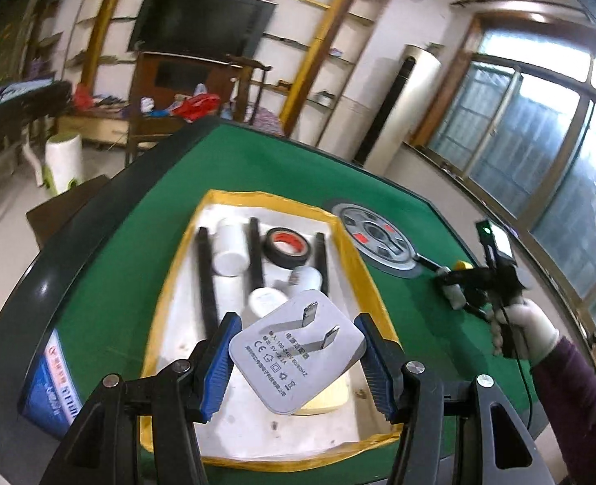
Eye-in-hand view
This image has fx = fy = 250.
Input: How distant is the spot at pixel (393, 100) from the spot at pixel (201, 72)?
A: 5 feet B: 2 feet C: 3 feet D: 10 feet
Output: A: 5 feet
Input: Give the 3D distance separating the spot at pixel (478, 146) and the spot at pixel (242, 427).
A: 2 feet B: 4 feet C: 7 feet
Output: C: 7 feet
Input: camera to the spot at pixel (282, 64) distance pls
A: 2 feet B: 6 feet C: 3 feet
Output: B: 6 feet
Input: How far from the camera would you say the spot at pixel (393, 100) is?
A: 4 feet B: 8 feet C: 6 feet
Output: C: 6 feet
Input: Which is the more distant of the spot at pixel (316, 43) and the spot at pixel (478, 146)?
A: the spot at pixel (316, 43) B: the spot at pixel (478, 146)
Output: A: the spot at pixel (316, 43)
Input: Is distance camera to the spot at pixel (439, 308) smaller than 0.5 feet?
A: Yes B: No
Output: B: No
Input: What's the z-distance of the spot at pixel (201, 72) from the camera?
A: 6 feet B: 4 feet
Output: A: 6 feet
Input: How distant is the spot at pixel (439, 308) from the spot at pixel (316, 43)?
A: 7 feet B: 4 feet C: 12 feet
Output: A: 7 feet
